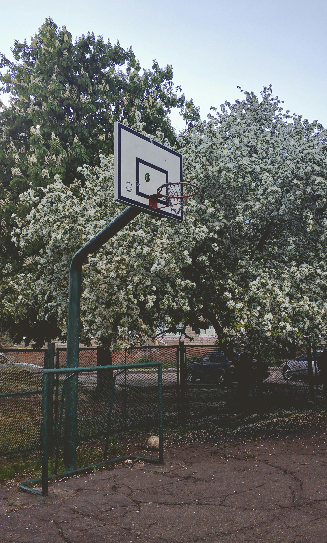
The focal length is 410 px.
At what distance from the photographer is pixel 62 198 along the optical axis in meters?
10.2

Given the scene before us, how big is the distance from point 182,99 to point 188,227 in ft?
35.0

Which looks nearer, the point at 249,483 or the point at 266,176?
the point at 249,483

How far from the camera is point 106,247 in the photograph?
9219 mm

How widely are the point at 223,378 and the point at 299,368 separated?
12.5 meters

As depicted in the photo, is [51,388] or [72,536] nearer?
[72,536]

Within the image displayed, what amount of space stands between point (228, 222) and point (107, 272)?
10.7 ft

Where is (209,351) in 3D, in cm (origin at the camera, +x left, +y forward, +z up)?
(-118, 1064, -204)

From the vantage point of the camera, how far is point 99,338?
913 cm

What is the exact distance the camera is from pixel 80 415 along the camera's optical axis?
787 cm

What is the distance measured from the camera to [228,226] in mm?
10180

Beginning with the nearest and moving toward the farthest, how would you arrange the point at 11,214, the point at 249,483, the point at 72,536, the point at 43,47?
1. the point at 72,536
2. the point at 249,483
3. the point at 11,214
4. the point at 43,47

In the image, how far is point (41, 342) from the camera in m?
15.3

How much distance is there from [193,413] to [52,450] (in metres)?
3.89

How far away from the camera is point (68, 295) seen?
7648mm

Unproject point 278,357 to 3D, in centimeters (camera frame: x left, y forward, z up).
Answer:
(-333, 1202, -249)

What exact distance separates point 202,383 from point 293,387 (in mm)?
5195

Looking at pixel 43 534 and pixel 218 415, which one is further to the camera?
pixel 218 415

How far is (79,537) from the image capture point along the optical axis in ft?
13.8

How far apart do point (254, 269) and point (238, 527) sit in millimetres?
5975

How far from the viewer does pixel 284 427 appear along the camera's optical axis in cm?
973

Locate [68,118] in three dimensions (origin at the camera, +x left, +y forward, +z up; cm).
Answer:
(345, 1507, 555)

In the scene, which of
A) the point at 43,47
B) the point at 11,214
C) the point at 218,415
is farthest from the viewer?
the point at 43,47
